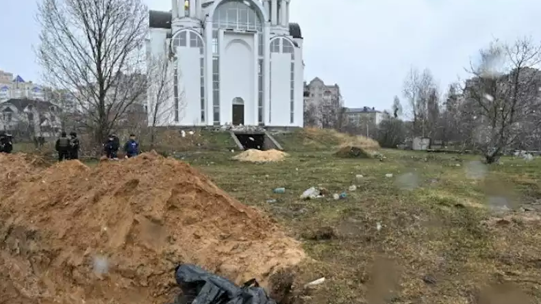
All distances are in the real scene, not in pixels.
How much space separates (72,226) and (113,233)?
0.69 meters

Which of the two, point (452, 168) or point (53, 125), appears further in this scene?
point (53, 125)

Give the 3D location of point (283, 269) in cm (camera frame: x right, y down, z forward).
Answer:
(14, 137, 469)

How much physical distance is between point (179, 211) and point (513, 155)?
2622 centimetres

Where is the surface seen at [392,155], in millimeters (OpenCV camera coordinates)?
(7242, 302, 25901)

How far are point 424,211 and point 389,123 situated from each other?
36.1 metres

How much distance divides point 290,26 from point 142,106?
23378mm

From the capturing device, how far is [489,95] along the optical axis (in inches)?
777

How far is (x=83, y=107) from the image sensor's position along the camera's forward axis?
19.5 metres

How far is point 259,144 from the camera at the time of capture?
3350 centimetres

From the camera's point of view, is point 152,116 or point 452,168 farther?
point 152,116

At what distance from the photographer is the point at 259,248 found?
5188 millimetres

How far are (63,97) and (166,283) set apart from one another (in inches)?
743

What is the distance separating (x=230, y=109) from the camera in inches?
1498

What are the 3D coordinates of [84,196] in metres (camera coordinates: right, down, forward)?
(-2.71, 0.65, 5.62)

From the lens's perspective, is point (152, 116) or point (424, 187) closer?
point (424, 187)

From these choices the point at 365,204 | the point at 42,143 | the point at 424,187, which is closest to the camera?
the point at 365,204

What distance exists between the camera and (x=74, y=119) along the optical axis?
21624 mm

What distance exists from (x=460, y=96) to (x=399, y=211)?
28.3 metres

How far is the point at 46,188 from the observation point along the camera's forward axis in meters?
5.95

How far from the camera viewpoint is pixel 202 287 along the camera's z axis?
3699mm

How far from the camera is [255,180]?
41.0 ft

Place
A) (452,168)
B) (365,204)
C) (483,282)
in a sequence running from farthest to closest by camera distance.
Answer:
(452,168)
(365,204)
(483,282)
